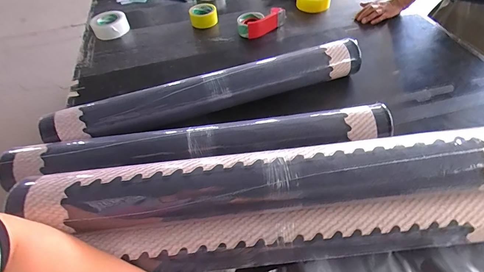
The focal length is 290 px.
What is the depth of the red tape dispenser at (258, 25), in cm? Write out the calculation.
Edges: (237, 28), (285, 18)
Actual span ≈ 16.6 cm
Span in the image = √((285 − 237)² + (28 − 18)²) = 49 px
Distance = focal length × actual span / span in the image = 290 × 16.6 / 49 = 98.2 cm
